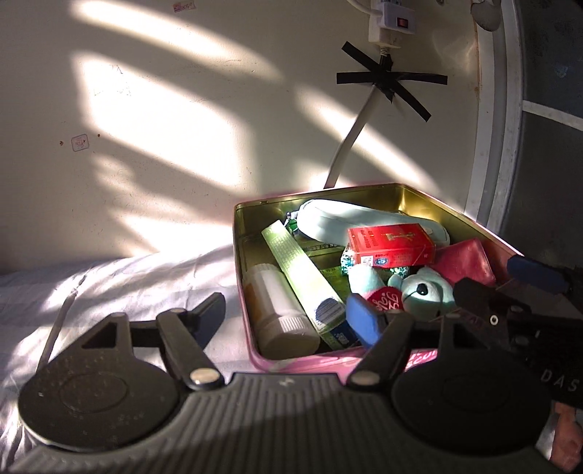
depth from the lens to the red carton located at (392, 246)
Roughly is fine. 27 cm
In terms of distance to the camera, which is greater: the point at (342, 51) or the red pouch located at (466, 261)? The point at (342, 51)
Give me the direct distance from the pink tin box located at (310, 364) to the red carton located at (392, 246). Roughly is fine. 16 cm
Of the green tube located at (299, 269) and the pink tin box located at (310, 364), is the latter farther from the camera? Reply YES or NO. NO
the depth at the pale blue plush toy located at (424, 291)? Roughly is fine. 20 cm
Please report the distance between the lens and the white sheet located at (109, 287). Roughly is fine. 35 cm
